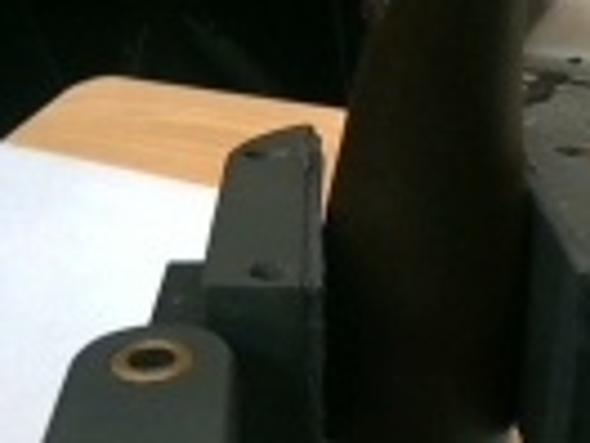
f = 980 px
Need to know the nearer one: the point at x=64, y=217 or the point at x=252, y=69. Answer in JSON.
=> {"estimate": "point at x=64, y=217"}
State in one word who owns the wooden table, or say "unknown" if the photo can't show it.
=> Unknown
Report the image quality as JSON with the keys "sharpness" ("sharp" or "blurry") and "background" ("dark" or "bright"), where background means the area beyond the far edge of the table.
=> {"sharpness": "blurry", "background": "dark"}
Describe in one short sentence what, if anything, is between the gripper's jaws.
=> A dark brown, smooth-looking object that narrows toward the top is between the jaws.
Tell me the distance between the camera and the spot located at x=422, y=436. In cm, please. Answer in JSON.
=> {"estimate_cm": 9.1}
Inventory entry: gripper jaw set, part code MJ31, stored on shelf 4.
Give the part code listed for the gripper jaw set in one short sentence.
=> The part code is MJ31.
